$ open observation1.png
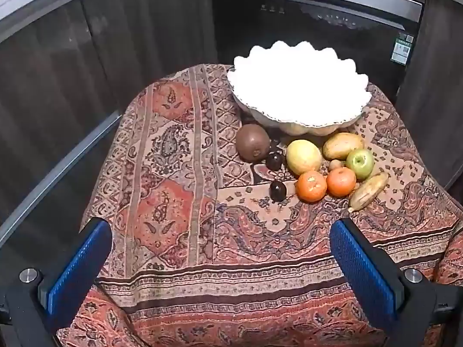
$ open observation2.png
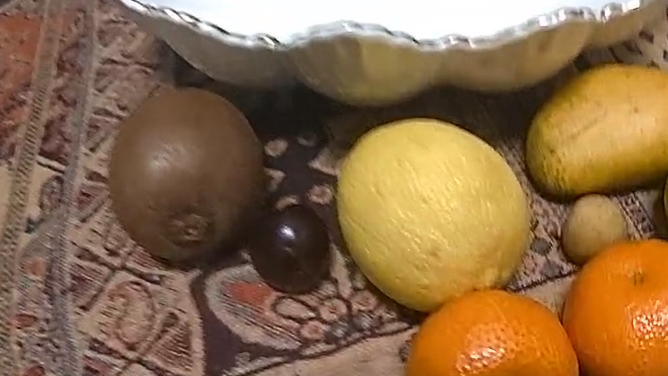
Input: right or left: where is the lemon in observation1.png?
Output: Right.
